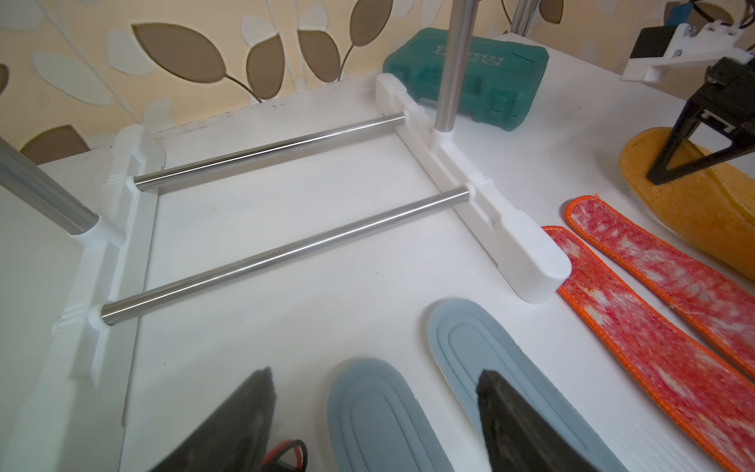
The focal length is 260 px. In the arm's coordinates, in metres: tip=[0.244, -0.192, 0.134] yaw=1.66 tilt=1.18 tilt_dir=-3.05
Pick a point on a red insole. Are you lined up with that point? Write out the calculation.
Red insole: pixel (662, 367)
Where the gripper would land, going straight down: (377, 429)
Offset right in the picture: about 0.225 m
Offset up in the picture: about 0.036 m
Picture right, in the arm's axes = (cos(yaw), sin(yaw)) = (cos(1.66), sin(1.66)) = (-0.089, 0.996)
Picture up, in the arm's axes = (-sin(yaw), cos(yaw)) = (-0.996, -0.089)
Move = offset right * picture right + offset up * picture up = 0.225 * (-0.089, 0.996) + 0.036 * (-0.996, -0.089) = (-0.056, 0.221) m
Target = tip + move = (0.244, -0.192) + (-0.056, 0.221) = (0.188, 0.029) m
Length of the move = sqrt((-0.056)^2 + 0.221^2) = 0.228 m
Lined up (within 0.02 m)? 0.228 >= 0.02, so no
